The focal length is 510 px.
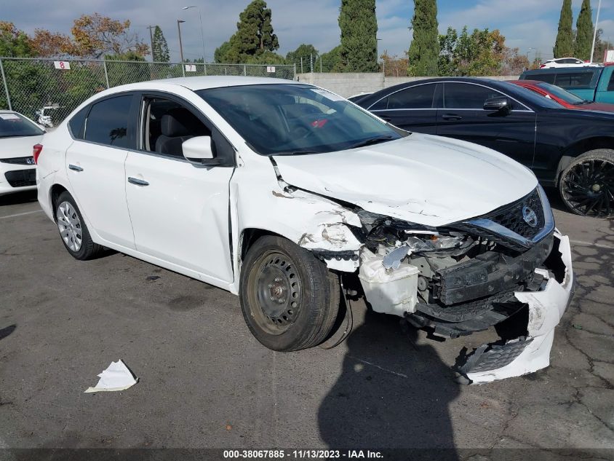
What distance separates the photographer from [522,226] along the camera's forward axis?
3089 mm

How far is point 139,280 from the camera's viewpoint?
4839mm

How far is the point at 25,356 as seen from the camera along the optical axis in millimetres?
3569

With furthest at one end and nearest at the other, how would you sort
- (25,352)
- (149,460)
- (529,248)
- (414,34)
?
1. (414,34)
2. (25,352)
3. (529,248)
4. (149,460)

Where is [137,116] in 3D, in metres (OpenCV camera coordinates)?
(-1.43, -0.96, 4.28)

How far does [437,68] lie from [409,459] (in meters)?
29.0

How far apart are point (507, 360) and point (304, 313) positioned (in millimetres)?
1215

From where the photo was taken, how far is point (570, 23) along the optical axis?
43.2m

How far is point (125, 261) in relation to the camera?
5.36m

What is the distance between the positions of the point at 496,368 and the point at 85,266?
4.12 metres

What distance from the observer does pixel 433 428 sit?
2672mm

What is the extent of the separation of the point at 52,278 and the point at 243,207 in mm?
2734

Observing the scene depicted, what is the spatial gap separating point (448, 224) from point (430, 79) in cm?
538

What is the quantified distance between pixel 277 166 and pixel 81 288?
2.58 meters

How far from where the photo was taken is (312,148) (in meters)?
3.64

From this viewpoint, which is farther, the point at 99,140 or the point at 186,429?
the point at 99,140

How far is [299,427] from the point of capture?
272 cm

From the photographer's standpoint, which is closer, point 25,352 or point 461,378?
point 461,378

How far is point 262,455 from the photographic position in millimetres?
2537

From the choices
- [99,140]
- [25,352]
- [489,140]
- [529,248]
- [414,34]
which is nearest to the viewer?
[529,248]

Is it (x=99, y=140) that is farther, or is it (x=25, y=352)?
(x=99, y=140)

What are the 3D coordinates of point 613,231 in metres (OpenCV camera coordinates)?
(3.45, 0.02, 5.74)

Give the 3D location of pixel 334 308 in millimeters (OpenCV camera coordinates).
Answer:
(168, 480, 3147)
